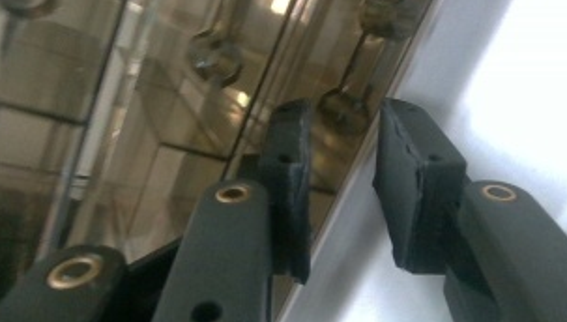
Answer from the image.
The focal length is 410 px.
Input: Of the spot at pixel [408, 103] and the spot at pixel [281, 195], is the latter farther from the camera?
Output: No.
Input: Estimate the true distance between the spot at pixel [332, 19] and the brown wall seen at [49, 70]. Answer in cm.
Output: 6.1 cm.
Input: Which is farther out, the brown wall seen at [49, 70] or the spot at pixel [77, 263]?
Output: The brown wall seen at [49, 70].
